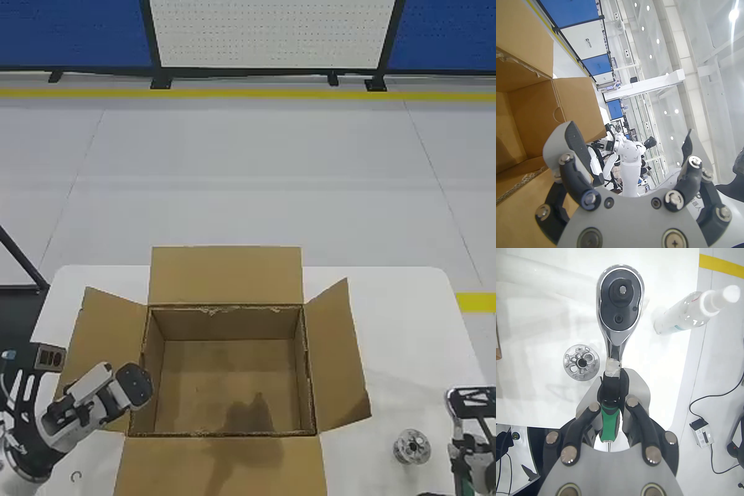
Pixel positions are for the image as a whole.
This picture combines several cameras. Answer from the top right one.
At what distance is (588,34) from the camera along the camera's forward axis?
2.702m

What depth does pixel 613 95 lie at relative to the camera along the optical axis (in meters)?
6.284

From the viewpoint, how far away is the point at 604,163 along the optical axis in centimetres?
232.0

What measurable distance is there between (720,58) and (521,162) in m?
5.570

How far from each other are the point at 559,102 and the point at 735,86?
5.245 meters

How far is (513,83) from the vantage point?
323 millimetres

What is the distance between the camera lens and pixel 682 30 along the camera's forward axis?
14.025 ft

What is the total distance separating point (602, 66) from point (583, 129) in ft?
14.352

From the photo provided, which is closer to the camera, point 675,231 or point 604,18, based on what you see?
point 675,231

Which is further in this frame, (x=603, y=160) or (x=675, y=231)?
(x=603, y=160)

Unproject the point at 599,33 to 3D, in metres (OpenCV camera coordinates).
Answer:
(-0.520, -2.213, 2.722)

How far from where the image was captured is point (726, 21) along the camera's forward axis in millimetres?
2740

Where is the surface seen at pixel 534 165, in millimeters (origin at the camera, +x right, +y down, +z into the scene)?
(-199, 96, 274)

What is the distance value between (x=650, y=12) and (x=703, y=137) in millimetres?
6614

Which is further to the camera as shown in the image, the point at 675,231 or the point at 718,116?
the point at 718,116

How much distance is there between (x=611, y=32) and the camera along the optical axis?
5.546 meters

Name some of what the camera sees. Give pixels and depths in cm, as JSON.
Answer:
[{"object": "box wall", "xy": [534, 110], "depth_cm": 36.8}]

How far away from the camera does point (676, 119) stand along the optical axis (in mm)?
6062
